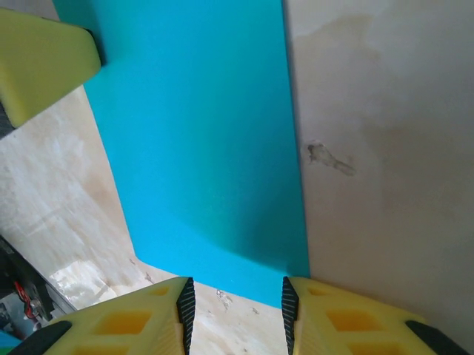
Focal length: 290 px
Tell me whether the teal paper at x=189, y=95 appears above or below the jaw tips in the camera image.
above
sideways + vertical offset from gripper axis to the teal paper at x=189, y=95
1.6 cm to the left / 5.6 cm up
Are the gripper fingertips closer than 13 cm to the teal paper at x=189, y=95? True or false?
true
